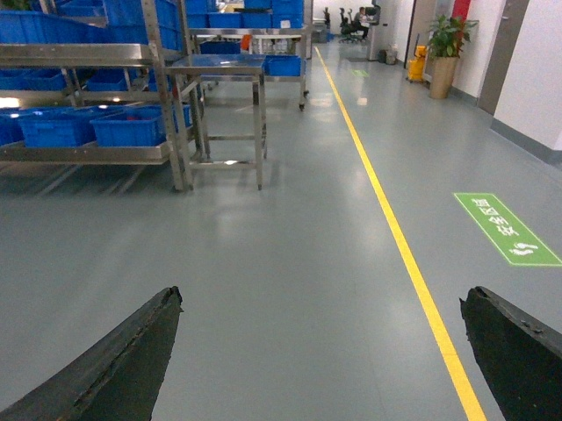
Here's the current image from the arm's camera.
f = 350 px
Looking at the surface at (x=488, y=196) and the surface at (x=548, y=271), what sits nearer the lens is the surface at (x=548, y=271).
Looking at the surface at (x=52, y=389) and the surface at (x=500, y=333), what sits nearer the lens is the surface at (x=52, y=389).
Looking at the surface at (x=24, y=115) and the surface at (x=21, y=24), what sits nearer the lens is the surface at (x=21, y=24).
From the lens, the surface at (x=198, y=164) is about 2.3 m away.
